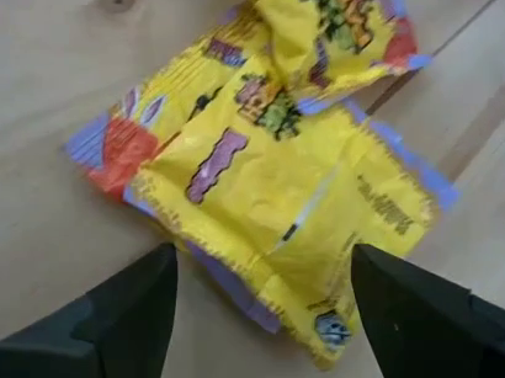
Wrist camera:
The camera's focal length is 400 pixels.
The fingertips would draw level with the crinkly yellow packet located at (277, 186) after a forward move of 1.0 cm.
